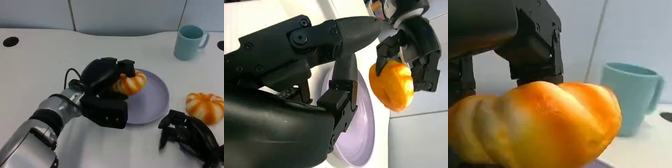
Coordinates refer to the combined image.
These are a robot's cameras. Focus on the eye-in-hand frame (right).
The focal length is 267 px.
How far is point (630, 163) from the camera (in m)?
0.325
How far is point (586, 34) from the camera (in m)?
0.463
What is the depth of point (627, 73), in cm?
35.6
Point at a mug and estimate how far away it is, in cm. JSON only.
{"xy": [632, 96], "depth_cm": 36.5}
